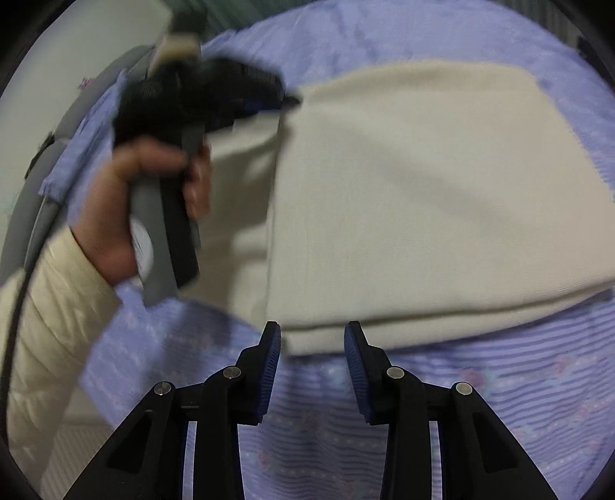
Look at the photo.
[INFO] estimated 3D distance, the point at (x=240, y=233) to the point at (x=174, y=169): 8.8cm
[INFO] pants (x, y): (x=423, y=200)
